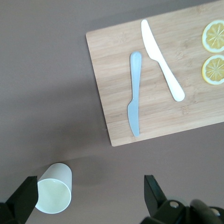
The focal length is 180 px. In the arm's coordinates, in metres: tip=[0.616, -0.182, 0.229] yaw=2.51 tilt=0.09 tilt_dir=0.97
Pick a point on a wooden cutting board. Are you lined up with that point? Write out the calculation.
Wooden cutting board: at (172, 116)
Where the gripper would land: (96, 118)
Offset right in the picture ≈ 0.163 m
Offset up in the picture ≈ 0.002 m
Picture right, in the arm's axes = (cos(yaw), sin(yaw)) = (cos(2.51), sin(2.51)) = (-0.807, 0.590)
Picture up, in the arm's axes = (-sin(yaw), cos(yaw)) = (-0.590, -0.807)
Move = offset right × picture right + offset up × picture up = 0.163 × (-0.807, 0.590) + 0.002 × (-0.590, -0.807) = (-0.133, 0.095) m
Goal = tip + move = (0.616, -0.182) + (-0.133, 0.095) = (0.483, -0.087) m
Length of the move = √((-0.133)² + 0.095²) = 0.163 m
Lined up (within 0.02 m)? 0.163 ≥ 0.02, so no
